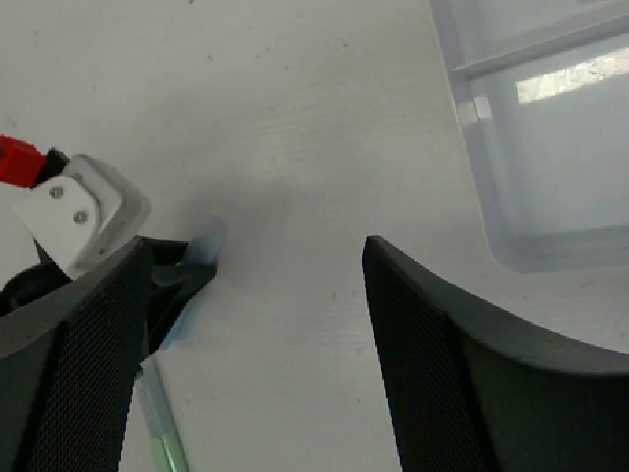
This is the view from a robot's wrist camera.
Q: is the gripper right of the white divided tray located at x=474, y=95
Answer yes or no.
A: No
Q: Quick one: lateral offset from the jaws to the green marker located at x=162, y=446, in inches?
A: 3.1 in to the left
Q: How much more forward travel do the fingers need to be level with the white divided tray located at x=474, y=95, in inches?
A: 5.2 in
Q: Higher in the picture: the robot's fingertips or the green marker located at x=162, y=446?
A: The robot's fingertips
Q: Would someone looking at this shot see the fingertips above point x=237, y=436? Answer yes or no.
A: Yes
